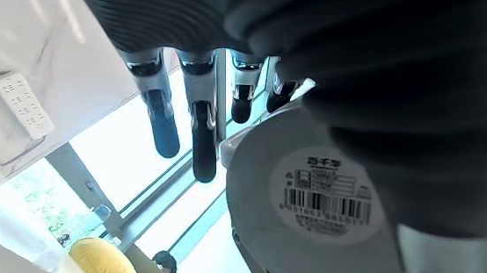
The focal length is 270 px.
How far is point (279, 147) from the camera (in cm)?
11.2
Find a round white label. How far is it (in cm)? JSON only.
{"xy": [323, 194], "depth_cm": 10.5}
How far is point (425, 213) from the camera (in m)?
0.063
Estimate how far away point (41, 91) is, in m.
0.819
